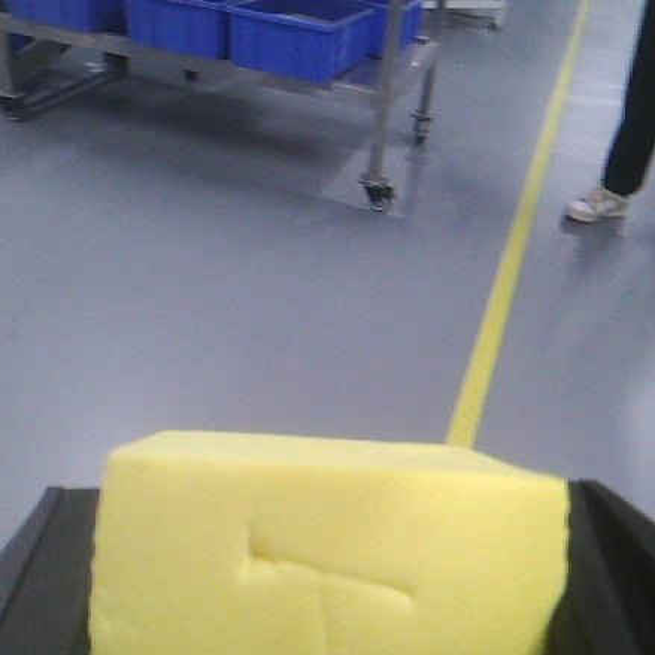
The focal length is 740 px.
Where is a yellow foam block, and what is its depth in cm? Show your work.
Location: (281, 575)
Endpoints: (94, 574), (564, 574)
Span in the image = 564 - 94 = 470 px
True span ≈ 5.7 cm
Depth = focal length * true span / span in the image = 740 * 5.7 / 470 = 9.0 cm
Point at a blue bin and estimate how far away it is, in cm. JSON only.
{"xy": [311, 41], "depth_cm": 215.2}
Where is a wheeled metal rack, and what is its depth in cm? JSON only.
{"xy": [370, 85], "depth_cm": 230.6}
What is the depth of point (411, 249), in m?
2.257
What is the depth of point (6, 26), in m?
2.521
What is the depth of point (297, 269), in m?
2.099
